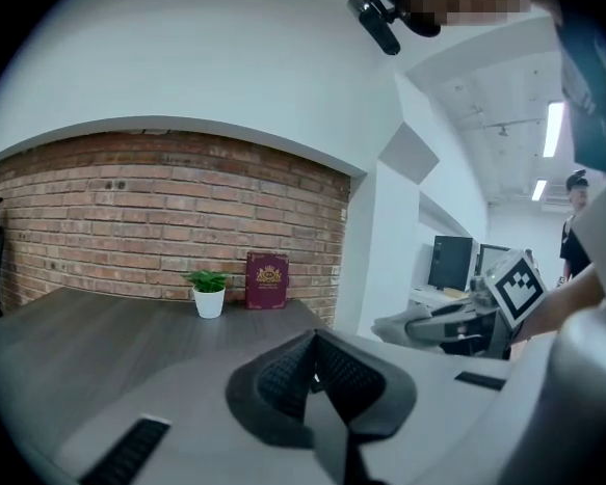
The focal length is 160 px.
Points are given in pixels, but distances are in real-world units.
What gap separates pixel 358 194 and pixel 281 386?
84.1 cm

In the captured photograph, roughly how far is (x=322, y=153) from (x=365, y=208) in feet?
1.07

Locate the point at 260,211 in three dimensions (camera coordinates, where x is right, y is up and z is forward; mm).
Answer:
(-184, 135, 660)

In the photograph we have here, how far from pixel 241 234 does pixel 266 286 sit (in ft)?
0.78

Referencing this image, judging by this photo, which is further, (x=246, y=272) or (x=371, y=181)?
(x=371, y=181)

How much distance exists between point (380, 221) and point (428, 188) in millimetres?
690

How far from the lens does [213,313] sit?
1.516 ft

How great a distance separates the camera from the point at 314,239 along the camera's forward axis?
2.526 feet

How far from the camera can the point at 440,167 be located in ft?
3.49

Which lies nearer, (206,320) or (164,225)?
(206,320)

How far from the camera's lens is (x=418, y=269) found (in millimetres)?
1158

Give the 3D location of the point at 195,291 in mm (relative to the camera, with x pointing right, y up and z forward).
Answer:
(-346, -153, 437)

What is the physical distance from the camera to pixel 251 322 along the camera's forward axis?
47.6 cm

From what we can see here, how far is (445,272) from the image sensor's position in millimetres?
1009

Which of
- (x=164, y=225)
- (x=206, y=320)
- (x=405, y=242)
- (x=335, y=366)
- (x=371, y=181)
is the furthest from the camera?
(x=405, y=242)

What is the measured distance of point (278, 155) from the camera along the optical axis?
0.67 m

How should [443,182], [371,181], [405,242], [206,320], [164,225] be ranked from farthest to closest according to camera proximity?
1. [443,182]
2. [405,242]
3. [371,181]
4. [164,225]
5. [206,320]

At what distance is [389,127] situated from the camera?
58.2cm

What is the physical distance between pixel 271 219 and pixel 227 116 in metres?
0.44

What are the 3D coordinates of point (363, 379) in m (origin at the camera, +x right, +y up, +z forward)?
(0.028, -0.066, 0.056)

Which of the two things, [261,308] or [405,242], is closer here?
[261,308]

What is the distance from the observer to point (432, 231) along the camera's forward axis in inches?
49.36

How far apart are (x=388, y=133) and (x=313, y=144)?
368 millimetres
